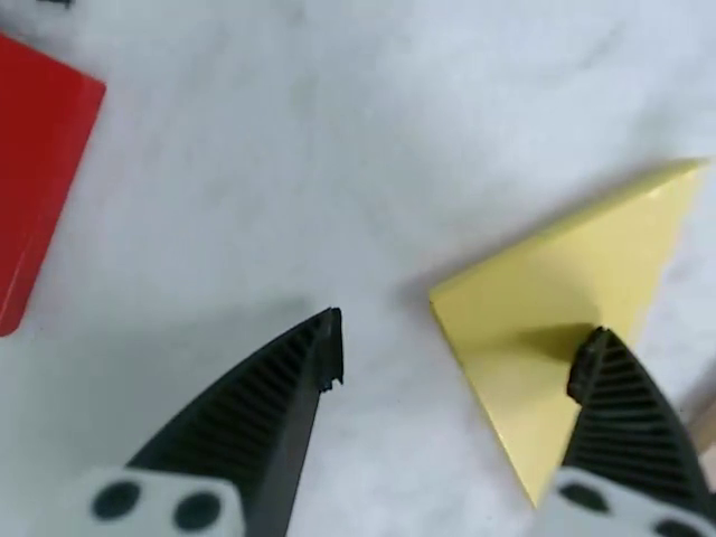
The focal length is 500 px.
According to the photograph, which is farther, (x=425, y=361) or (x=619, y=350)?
(x=425, y=361)

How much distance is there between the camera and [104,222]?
129 mm

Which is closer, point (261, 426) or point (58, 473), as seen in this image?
point (261, 426)

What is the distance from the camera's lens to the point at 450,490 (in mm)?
134

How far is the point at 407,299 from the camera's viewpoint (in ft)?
0.424

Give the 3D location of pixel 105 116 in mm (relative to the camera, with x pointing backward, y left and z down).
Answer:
(-126, 65, -38)

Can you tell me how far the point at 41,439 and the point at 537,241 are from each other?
0.141 metres

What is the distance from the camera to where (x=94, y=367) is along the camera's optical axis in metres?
0.134

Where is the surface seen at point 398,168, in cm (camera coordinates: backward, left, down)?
(-12.5, -0.8, -2.5)

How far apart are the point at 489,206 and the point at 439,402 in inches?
2.06

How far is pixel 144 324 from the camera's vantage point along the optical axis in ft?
0.434

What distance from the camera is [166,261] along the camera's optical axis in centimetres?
13.0

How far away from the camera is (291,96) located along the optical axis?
0.123m

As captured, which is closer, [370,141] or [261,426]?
[261,426]

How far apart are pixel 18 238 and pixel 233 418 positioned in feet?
0.262

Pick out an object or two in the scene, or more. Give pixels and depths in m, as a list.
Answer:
- yellow triangle (559, 291): 0.125 m

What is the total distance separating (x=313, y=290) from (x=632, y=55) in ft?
0.312

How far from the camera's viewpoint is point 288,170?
0.413 ft
